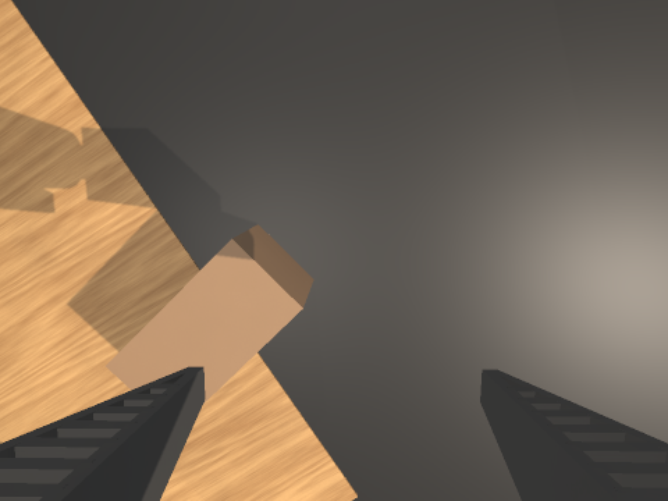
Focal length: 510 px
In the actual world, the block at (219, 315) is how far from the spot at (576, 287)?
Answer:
20.7 cm
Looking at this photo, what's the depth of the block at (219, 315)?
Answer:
24.2 cm
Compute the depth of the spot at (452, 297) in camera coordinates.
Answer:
30.4 cm
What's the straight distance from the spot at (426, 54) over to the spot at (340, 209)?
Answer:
9.9 cm
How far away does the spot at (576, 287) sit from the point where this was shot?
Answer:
30.0 cm
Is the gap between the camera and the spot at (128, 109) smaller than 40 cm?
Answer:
Yes
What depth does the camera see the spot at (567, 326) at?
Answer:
30.4 cm
